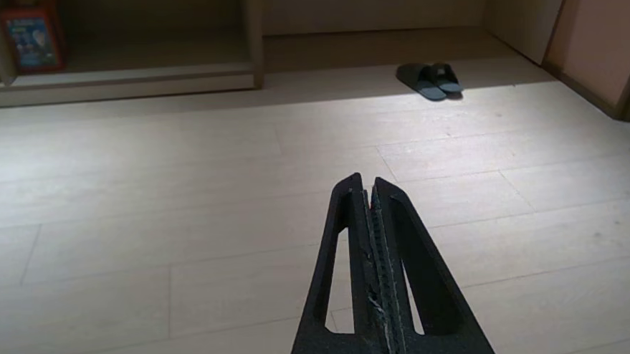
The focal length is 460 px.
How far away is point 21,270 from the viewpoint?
98.7 centimetres

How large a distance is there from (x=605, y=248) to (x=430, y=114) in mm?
720

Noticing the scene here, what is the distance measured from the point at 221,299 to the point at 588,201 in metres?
0.98

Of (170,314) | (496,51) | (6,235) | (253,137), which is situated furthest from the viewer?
(496,51)

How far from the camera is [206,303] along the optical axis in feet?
3.02

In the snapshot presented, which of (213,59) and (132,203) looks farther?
(213,59)

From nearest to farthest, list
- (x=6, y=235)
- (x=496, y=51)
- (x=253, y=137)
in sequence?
(x=6, y=235) < (x=253, y=137) < (x=496, y=51)

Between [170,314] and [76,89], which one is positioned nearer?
[170,314]

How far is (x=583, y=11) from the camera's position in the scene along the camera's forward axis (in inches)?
67.50

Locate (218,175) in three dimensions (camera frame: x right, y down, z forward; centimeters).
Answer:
(-26.2, -0.3, 128.3)

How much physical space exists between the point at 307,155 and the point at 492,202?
533 millimetres

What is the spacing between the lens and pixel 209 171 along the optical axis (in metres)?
1.29

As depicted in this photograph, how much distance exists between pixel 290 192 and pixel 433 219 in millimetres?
375

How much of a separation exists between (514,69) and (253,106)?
1103 mm

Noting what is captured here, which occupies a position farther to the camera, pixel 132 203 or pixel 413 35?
pixel 413 35

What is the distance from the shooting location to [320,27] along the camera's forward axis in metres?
2.18

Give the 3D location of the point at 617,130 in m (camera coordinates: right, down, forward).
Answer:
(1.025, -0.159, 1.538)

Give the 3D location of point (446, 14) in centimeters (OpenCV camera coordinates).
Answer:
(63.8, -78.3, 227.6)

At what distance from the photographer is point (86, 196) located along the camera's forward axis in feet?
3.92

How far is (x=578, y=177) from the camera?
1307 millimetres

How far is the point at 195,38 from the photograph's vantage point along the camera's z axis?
6.286 ft

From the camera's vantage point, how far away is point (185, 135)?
145.1cm

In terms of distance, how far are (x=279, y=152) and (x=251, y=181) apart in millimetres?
159
